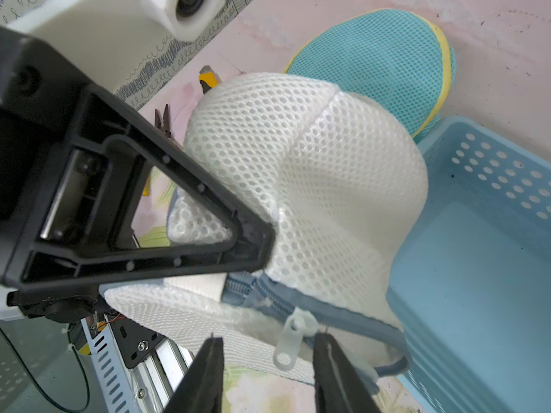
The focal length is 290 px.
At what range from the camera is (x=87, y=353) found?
41.3 centimetres

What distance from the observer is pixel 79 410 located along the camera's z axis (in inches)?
15.48

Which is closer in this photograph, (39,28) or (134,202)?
(39,28)

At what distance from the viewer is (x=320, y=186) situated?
0.127m

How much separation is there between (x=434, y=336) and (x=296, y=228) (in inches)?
11.00

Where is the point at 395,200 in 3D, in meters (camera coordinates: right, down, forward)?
(0.061, -0.004, 0.150)

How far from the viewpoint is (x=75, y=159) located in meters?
0.090

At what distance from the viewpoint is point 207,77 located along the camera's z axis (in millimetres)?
489

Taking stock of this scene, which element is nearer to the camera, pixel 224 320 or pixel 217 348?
pixel 217 348

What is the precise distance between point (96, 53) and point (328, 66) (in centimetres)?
25.8

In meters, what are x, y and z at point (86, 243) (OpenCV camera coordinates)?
(-0.065, 0.012, 0.098)

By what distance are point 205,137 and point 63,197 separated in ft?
0.171

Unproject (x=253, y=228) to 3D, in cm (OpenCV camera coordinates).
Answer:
(-0.8, 0.7, 10.6)

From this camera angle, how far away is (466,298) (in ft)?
1.031

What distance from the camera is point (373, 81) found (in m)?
0.291

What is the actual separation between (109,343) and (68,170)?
0.402 meters

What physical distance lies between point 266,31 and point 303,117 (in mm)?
461

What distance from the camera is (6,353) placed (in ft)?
1.487

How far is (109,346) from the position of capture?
0.404 meters

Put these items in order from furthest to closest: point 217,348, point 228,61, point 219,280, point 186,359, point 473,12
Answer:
point 228,61 → point 473,12 → point 186,359 → point 219,280 → point 217,348

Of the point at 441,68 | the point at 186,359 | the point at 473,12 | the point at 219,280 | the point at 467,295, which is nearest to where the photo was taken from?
the point at 219,280

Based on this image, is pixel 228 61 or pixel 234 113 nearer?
pixel 234 113

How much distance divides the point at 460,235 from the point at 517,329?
93 mm
